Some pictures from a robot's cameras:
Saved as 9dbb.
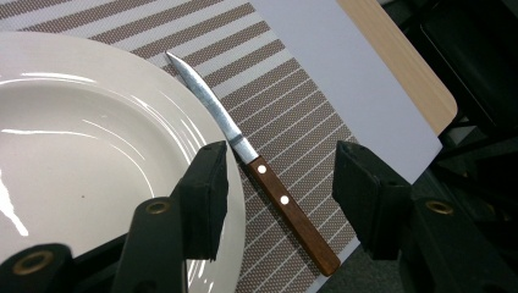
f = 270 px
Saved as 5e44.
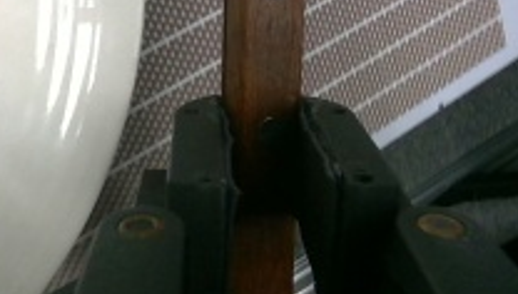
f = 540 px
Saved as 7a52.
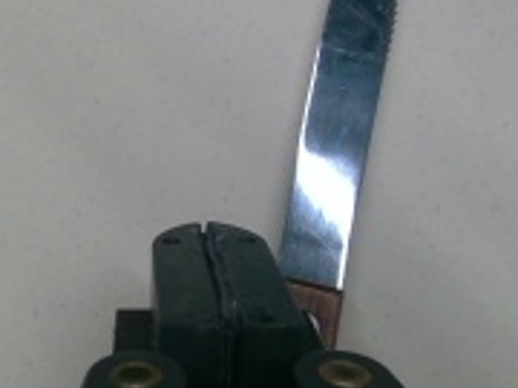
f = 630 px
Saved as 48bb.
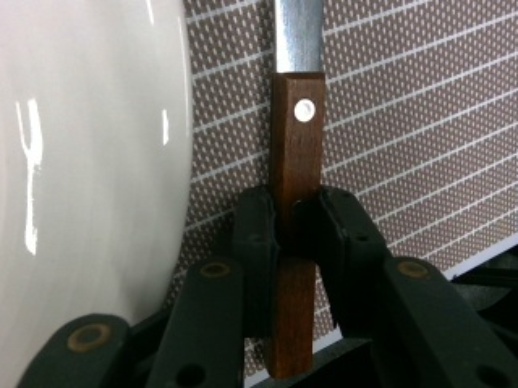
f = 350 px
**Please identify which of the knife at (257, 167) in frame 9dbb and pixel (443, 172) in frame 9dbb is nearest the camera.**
Closer: the knife at (257, 167) in frame 9dbb

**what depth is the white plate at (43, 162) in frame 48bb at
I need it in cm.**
5.8 centimeters, roughly.

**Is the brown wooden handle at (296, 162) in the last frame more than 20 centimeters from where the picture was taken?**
No

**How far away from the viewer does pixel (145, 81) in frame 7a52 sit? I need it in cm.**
Depth: 14.3 centimeters.

